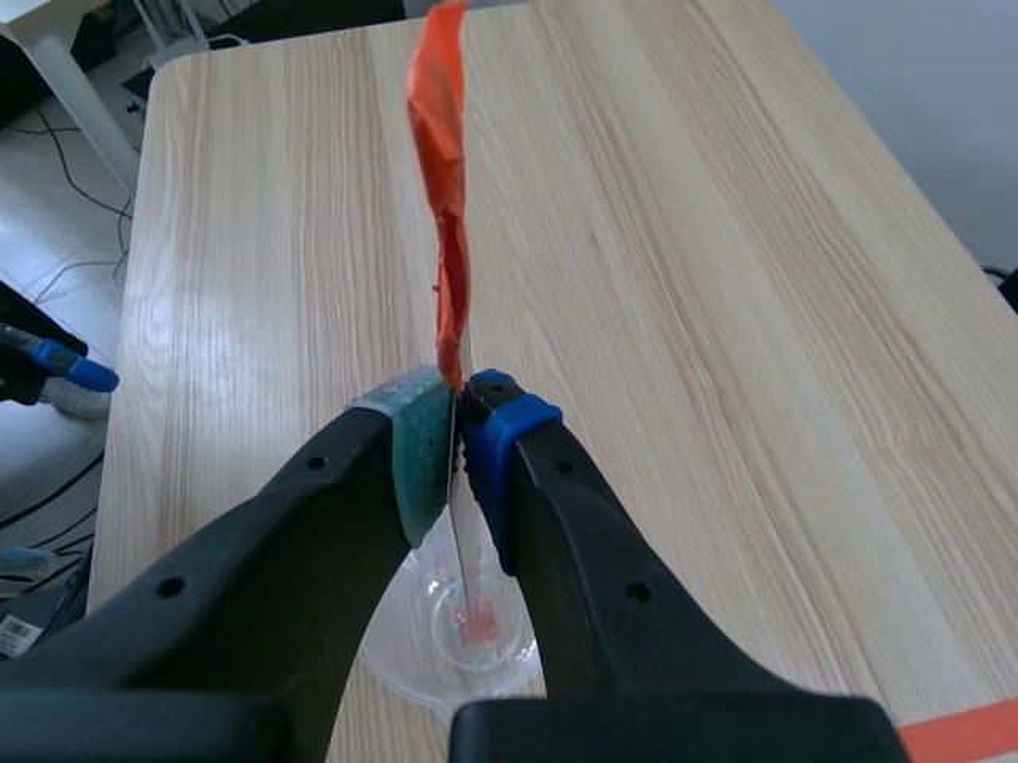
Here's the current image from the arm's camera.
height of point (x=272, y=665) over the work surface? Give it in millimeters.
274 mm

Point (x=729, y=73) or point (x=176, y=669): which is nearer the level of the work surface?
point (x=729, y=73)

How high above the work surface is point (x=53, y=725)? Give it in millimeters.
302 mm

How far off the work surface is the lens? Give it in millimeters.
352 mm

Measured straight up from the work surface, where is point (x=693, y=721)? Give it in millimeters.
301 mm

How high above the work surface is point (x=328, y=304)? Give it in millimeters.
0 mm

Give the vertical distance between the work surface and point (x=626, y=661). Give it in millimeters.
289 mm

